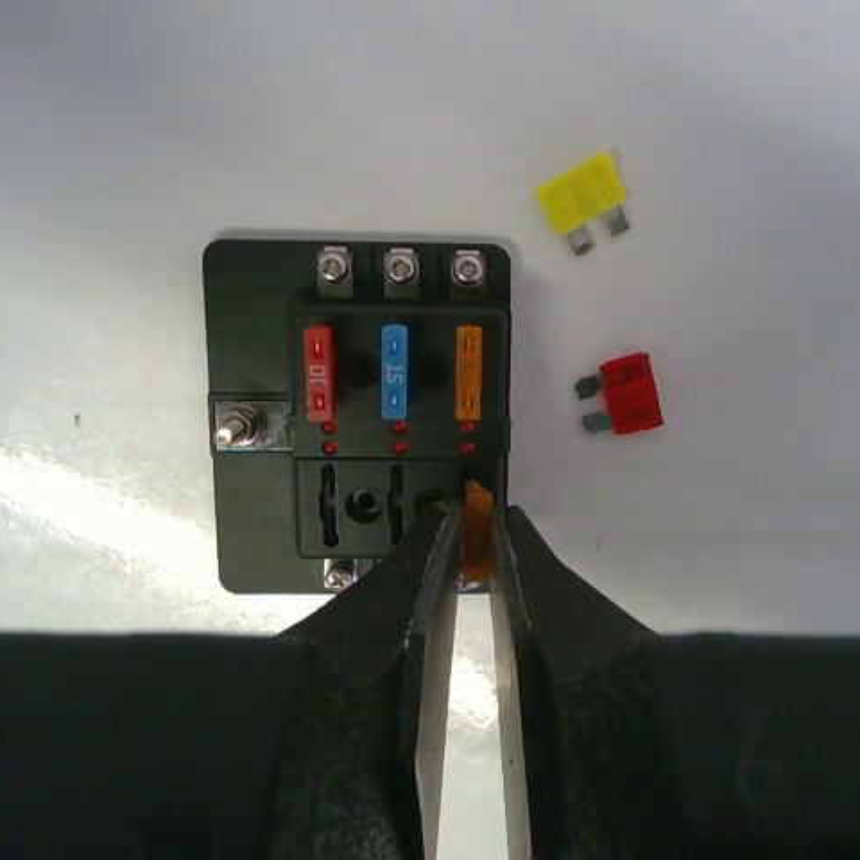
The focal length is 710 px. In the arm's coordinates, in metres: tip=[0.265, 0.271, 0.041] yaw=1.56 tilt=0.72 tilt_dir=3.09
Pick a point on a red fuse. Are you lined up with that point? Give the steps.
Red fuse: pixel (622, 380)
Where the gripper would land if it went straight down: (460, 519)
Error right in the image: about 0.041 m
Error up in the image: about 0.027 m
Image right, in the arm's axes = (cos(yaw), sin(yaw)) = (cos(1.56), sin(1.56)) = (0.011, 1.000)
Image up, in the arm's axes = (-sin(yaw), cos(yaw)) = (-1.000, 0.011)
Move = error right * image right + error up * image up = 0.041 * (0.011, 1.000) + 0.027 * (-1.000, 0.011) = (-0.027, 0.041) m
Target = tip + move = (0.265, 0.271) + (-0.027, 0.041) = (0.238, 0.312) m
Distance to move = sqrt((-0.027)^2 + 0.041^2) = 0.049 m
Lined up (within 0.02 m)? 0.049 >= 0.02, so no
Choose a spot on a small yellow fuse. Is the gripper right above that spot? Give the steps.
Small yellow fuse: pixel (586, 192)
Where the gripper would land if it went straight down: (460, 519)
Error right in the image: about 0.031 m
Error up in the image: about 0.071 m
Image right, in the arm's axes = (cos(yaw), sin(yaw)) = (cos(1.56), sin(1.56)) = (0.011, 1.000)
Image up, in the arm's axes = (-sin(yaw), cos(yaw)) = (-1.000, 0.011)
Move = error right * image right + error up * image up = 0.031 * (0.011, 1.000) + 0.071 * (-1.000, 0.011) = (-0.071, 0.032) m
Target = tip + move = (0.265, 0.271) + (-0.071, 0.032) = (0.194, 0.303) m
Distance to move = sqrt((-0.071)^2 + 0.032^2) = 0.078 m
Lined up (within 0.02 m)? 0.078 >= 0.02, so no
